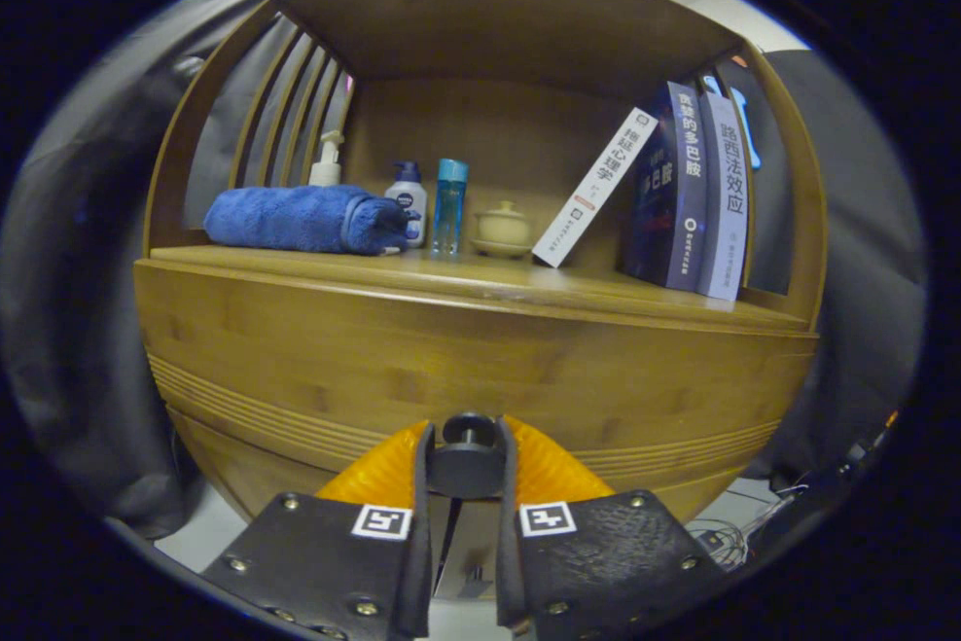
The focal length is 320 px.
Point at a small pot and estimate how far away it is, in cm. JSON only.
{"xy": [503, 224], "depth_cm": 37.1}
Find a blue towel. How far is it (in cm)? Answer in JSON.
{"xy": [312, 219], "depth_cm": 20.0}
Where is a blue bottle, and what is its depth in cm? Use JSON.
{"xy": [450, 180], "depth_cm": 37.6}
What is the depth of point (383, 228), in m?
0.244
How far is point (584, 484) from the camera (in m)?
0.081
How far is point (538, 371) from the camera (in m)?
0.138
